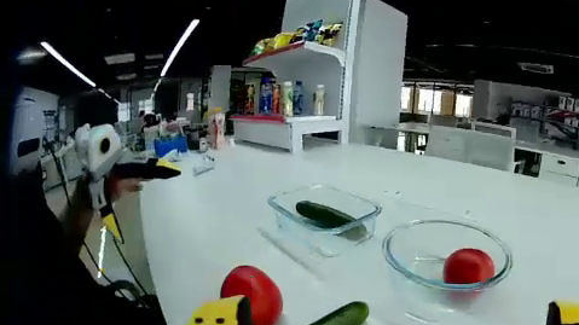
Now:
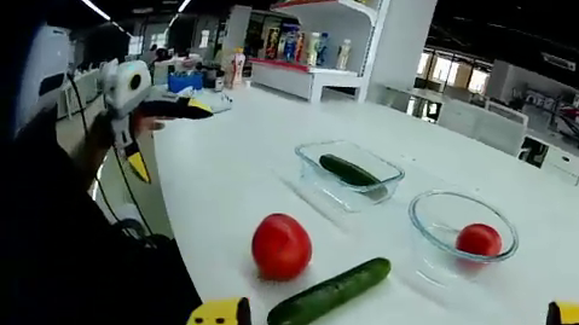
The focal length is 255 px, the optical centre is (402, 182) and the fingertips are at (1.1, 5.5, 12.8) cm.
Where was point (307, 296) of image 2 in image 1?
out of view
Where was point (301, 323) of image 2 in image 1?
out of view
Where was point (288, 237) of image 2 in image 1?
[250, 288]
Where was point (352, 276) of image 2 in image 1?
[323, 324]
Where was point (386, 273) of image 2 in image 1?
[364, 317]
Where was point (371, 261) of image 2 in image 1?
[346, 306]
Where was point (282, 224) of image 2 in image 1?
[248, 275]
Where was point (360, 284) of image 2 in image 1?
out of view
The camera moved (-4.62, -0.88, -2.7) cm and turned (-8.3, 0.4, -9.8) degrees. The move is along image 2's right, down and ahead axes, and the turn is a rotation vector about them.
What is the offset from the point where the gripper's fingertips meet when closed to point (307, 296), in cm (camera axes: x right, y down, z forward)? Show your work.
Same point in image 1: out of view, so can't triangulate
Estimated depth ≈ 21.8 cm
Right of the camera ≈ -9.2 cm
Down from the camera ≈ 11.2 cm
From the fingertips = (right, down, depth) − fingertips = (-9.2, 11.2, 21.8) − (1.1, 5.5, 12.8) = (-10.3, 5.7, 9.0) cm
Is that point where the fingertips would close? no
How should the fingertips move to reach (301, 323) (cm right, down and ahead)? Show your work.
Same point in image 1: out of view, so can't triangulate
Estimated depth ≈ 19.9 cm
Right of the camera ≈ -9.5 cm
Down from the camera ≈ 13.3 cm
From the fingertips = (right, down, depth) − fingertips = (-9.5, 13.3, 19.9) − (1.1, 5.5, 12.8) = (-10.6, 7.8, 7.1) cm
Is that point where the fingertips would close? no
